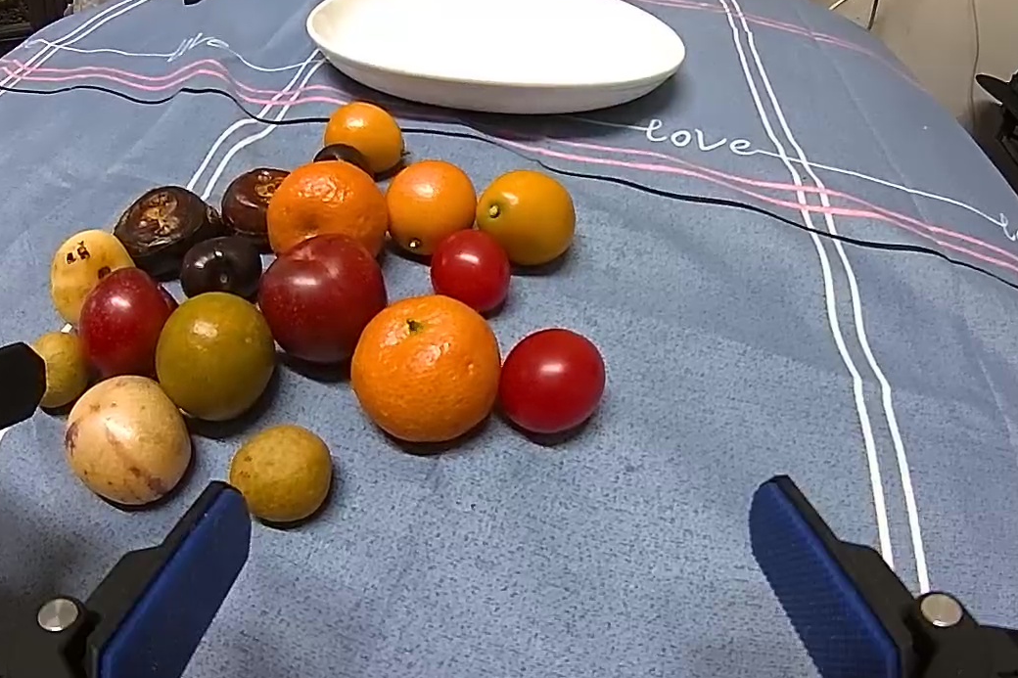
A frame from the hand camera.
<question>If you traced a finger across the picture starting from its right side, would it hit the red tomato at (550,378) after the small yellow-green fruit at (278,471)? Return JSON.</question>
<answer>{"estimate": "no"}</answer>
<question>If a loop walks image rows from top to bottom, which of the orange at (425,360) or the small yellow-green fruit at (278,471) does it hit first? Return JSON.</question>
<answer>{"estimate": "the orange"}</answer>
<question>Turn this picture upside down. Is the small yellow-green fruit at (278,471) then on the right or left of the red tomato at (550,378)? Return JSON.</question>
<answer>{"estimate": "right"}</answer>
